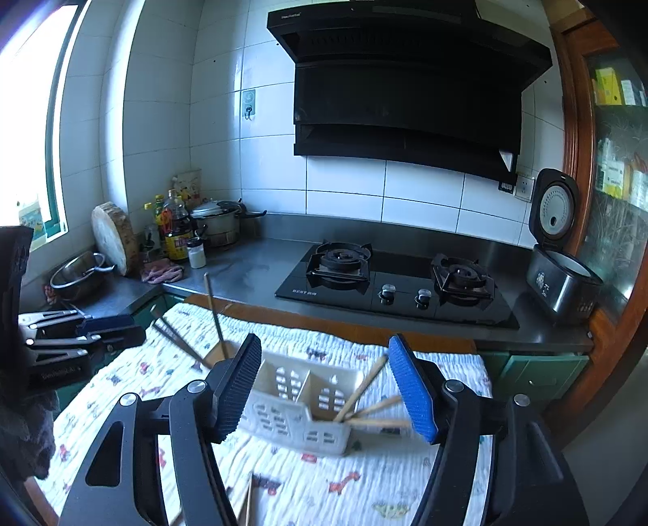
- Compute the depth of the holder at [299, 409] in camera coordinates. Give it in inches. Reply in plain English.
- The z-distance from the camera to the holder at [299, 409] is 9.3 inches.
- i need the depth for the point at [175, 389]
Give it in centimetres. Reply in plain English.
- The z-distance from the camera to the point at [175, 389] is 37.4 centimetres.
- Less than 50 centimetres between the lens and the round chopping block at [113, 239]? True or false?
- false
